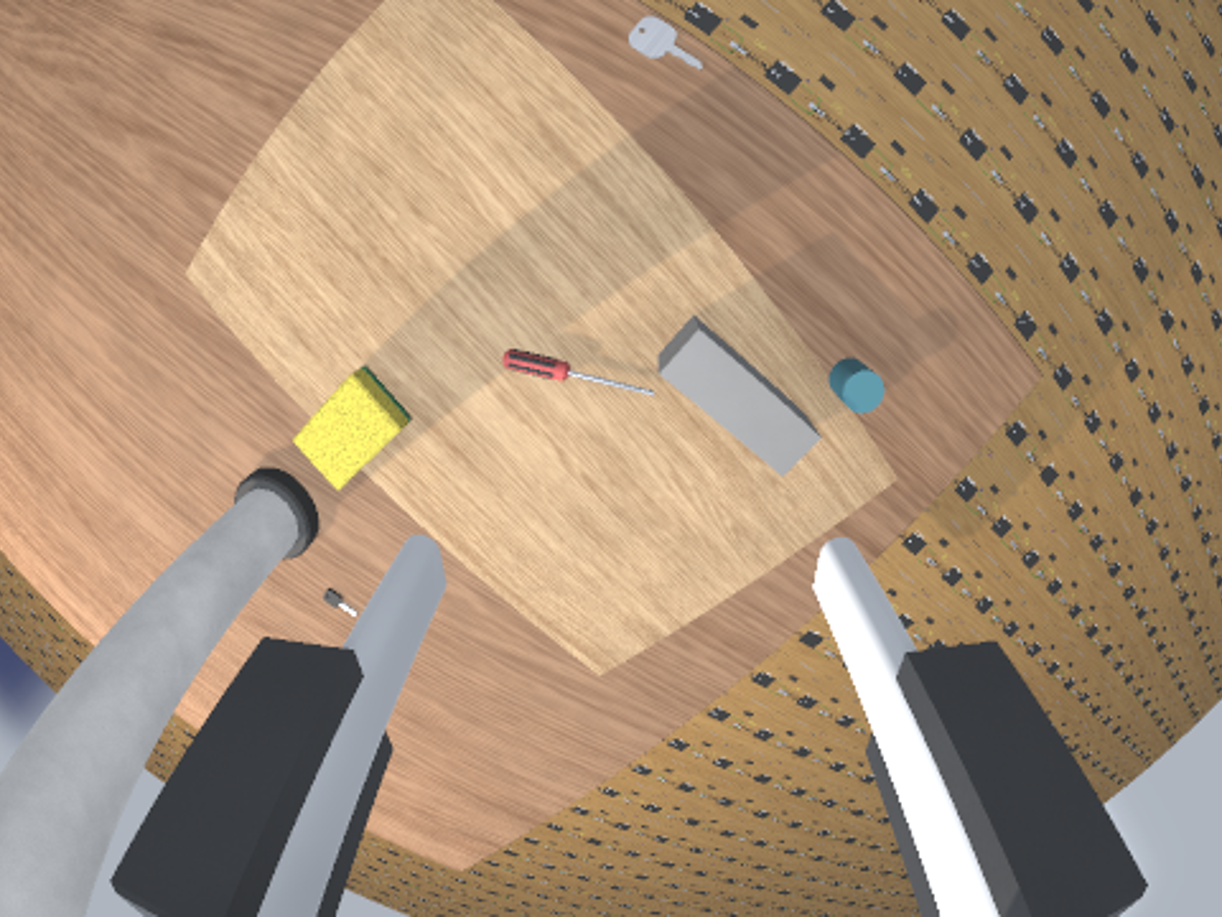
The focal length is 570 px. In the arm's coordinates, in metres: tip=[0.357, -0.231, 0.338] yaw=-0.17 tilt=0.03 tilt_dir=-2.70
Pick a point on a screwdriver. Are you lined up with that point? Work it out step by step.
Screwdriver: at (553, 368)
Spot straight below the gripper: (643, 321)
Offset right in the picture ≈ -0.062 m
Offset up in the picture ≈ -0.031 m
Picture right, in the arm's axes = (cos(yaw), sin(yaw)) = (cos(-0.17), sin(-0.17)) = (0.986, -0.169)
Picture up, in the arm's axes = (-sin(yaw), cos(yaw)) = (0.169, 0.986)
Move = offset right * picture right + offset up * picture up = -0.062 * (0.986, -0.169) + (-0.031) * (0.169, 0.986) = (-0.066, -0.020) m
Target = tip + move = (0.357, -0.231) + (-0.066, -0.020) = (0.291, -0.251) m
Length of the move = sqrt((-0.066)^2 + (-0.020)^2) = 0.069 m
Lined up (within 0.02 m)? 0.069 >= 0.02, so no
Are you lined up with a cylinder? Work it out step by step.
Cylinder: at (856, 385)
Spot straight below the gripper: (643, 321)
Offset right in the picture ≈ 0.149 m
Offset up in the picture ≈ -0.031 m
Picture right, in the arm's axes = (cos(yaw), sin(yaw)) = (cos(-0.17), sin(-0.17)) = (0.986, -0.169)
Picture up, in the arm's axes = (-sin(yaw), cos(yaw)) = (0.169, 0.986)
Move = offset right * picture right + offset up * picture up = 0.149 * (0.986, -0.169) + (-0.031) * (0.169, 0.986) = (0.142, -0.056) m
Target = tip + move = (0.357, -0.231) + (0.142, -0.056) = (0.499, -0.287) m
Length of the move = sqrt(0.142^2 + (-0.056)^2) = 0.153 m
Lined up (within 0.02 m)? 0.153 >= 0.02, so no
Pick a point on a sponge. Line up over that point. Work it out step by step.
Sponge: at (352, 426)
Spot straight below the gripper: (643, 321)
Offset right in the picture ≈ -0.222 m
Offset up in the picture ≈ -0.072 m
Picture right, in the arm's axes = (cos(yaw), sin(yaw)) = (cos(-0.17), sin(-0.17)) = (0.986, -0.169)
Picture up, in the arm's axes = (-sin(yaw), cos(yaw)) = (0.169, 0.986)
Move = offset right * picture right + offset up * picture up = -0.222 * (0.986, -0.169) + (-0.072) * (0.169, 0.986) = (-0.231, -0.033) m
Target = tip + move = (0.357, -0.231) + (-0.231, -0.033) = (0.126, -0.264) m
Length of the move = sqrt((-0.231)^2 + (-0.033)^2) = 0.233 m
Already lined up (within 0.02 m)? 0.233 >= 0.02, so no
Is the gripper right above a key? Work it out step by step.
Key: at (658, 42)
Spot straight below the gripper: (643, 321)
Offset right in the picture ≈ 0.007 m
Offset up in the picture ≈ 0.199 m
Picture right, in the arm's axes = (cos(yaw), sin(yaw)) = (cos(-0.17), sin(-0.17)) = (0.986, -0.169)
Picture up, in the arm's axes = (-sin(yaw), cos(yaw)) = (0.169, 0.986)
Move = offset right * picture right + offset up * picture up = 0.007 * (0.986, -0.169) + 0.199 * (0.169, 0.986) = (0.041, 0.195) m
Target = tip + move = (0.357, -0.231) + (0.041, 0.195) = (0.398, -0.036) m
Length of the move = sqrt(0.041^2 + 0.195^2) = 0.199 m
Lined up (within 0.02 m)? 0.199 >= 0.02, so no
